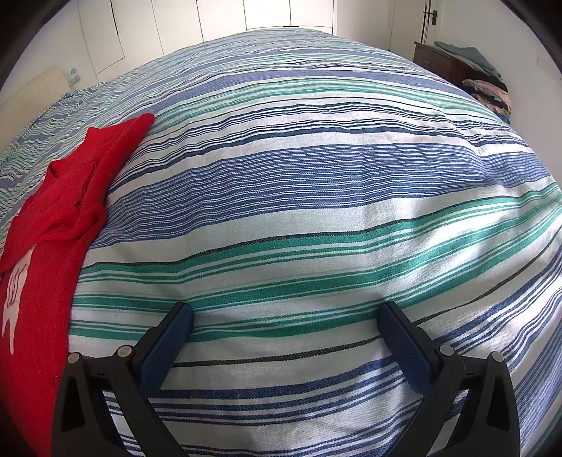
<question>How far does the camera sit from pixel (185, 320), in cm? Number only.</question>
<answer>9.0</answer>
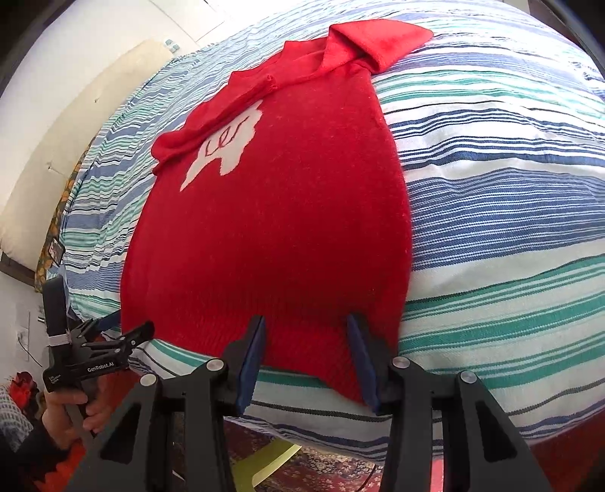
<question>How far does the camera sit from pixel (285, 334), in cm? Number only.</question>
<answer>13.3</answer>
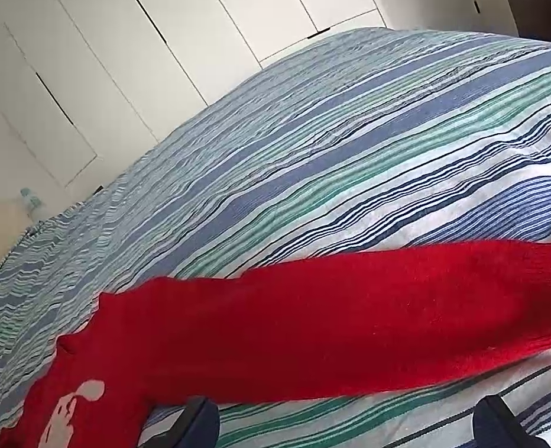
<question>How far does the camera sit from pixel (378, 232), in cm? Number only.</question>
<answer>26.8</answer>
